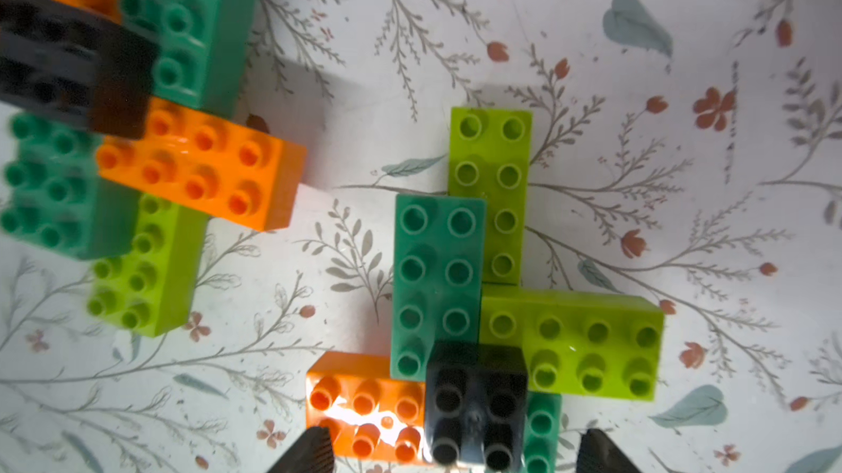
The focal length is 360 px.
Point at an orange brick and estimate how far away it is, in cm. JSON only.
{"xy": [206, 163], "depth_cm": 12.7}
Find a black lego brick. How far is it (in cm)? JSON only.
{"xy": [68, 66], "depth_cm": 10.7}
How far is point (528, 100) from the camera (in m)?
0.15
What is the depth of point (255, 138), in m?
0.12
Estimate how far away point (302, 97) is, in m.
0.16
